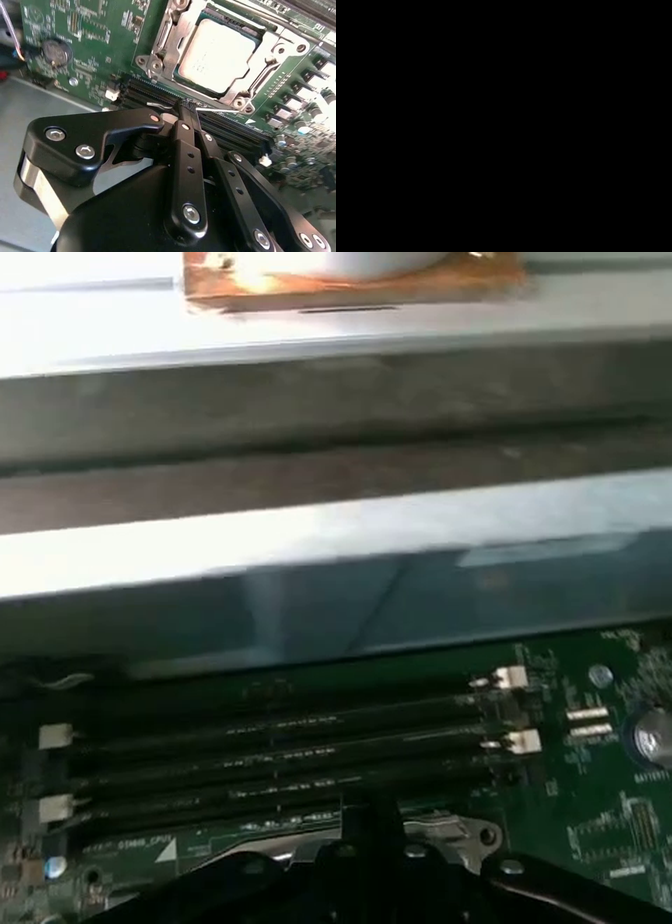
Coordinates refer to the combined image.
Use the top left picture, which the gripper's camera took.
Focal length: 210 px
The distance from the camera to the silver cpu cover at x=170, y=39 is 13.8 centimetres.
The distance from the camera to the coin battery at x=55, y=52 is 16.4 centimetres.
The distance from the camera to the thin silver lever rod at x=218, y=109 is 17.3 centimetres.
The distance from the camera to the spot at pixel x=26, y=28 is 16.2 centimetres.
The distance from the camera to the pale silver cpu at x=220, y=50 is 13.5 centimetres.
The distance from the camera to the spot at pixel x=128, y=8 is 13.7 centimetres.
